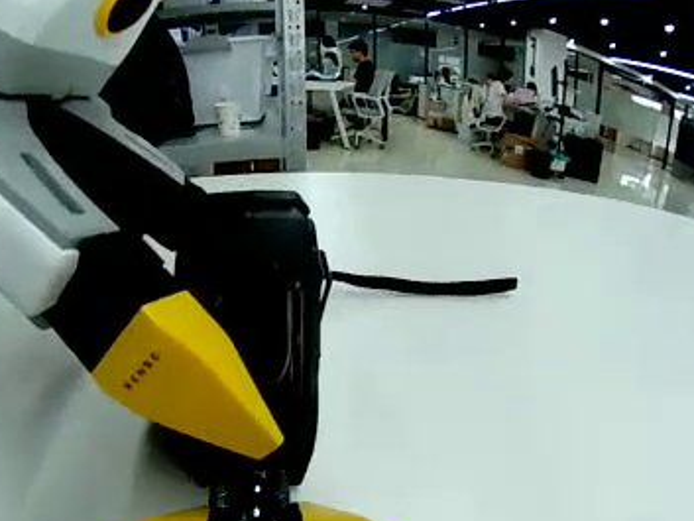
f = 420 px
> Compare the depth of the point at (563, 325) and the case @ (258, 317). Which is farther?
The point at (563, 325).
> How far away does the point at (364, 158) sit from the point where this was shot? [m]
Approx. 4.07 meters.
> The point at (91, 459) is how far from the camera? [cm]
Approx. 12 centimeters.
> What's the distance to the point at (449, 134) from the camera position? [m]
Approx. 5.58 meters.
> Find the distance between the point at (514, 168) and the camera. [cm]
Approx. 440 centimeters.
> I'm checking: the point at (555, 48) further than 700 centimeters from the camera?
No.
